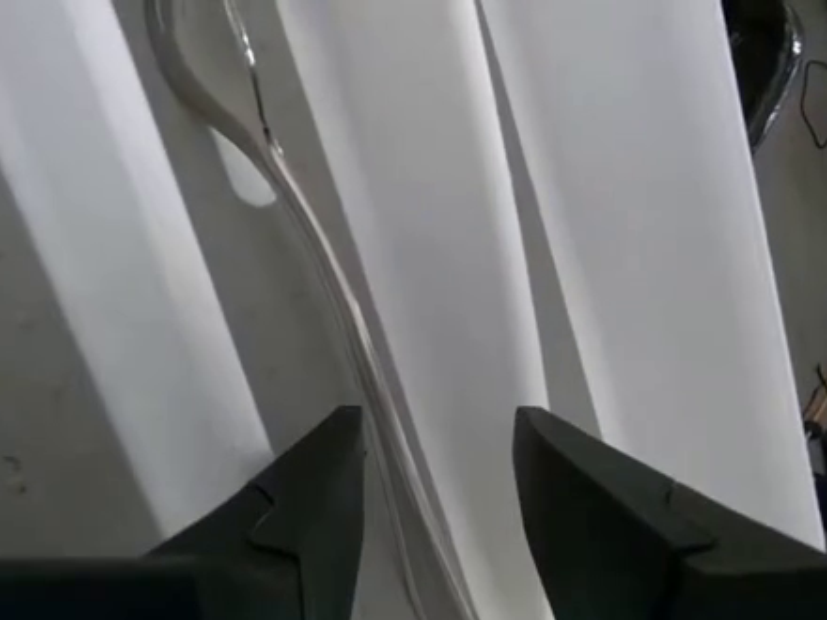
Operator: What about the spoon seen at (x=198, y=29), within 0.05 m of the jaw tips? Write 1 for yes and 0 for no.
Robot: 0
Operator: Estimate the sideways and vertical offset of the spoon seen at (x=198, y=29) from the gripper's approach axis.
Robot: left 0.042 m, up 0.069 m
